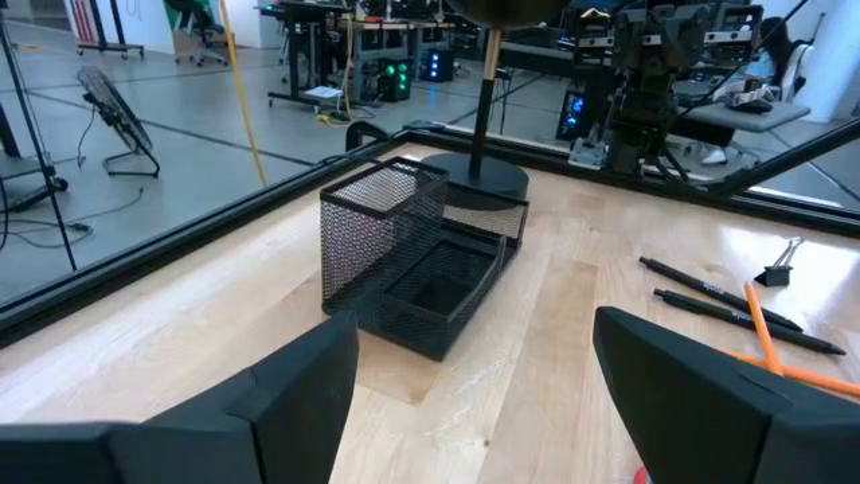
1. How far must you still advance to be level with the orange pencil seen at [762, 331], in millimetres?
216mm
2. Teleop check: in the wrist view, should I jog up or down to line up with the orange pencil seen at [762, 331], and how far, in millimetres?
down: 132mm
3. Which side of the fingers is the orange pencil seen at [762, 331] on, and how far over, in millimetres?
right: 262mm
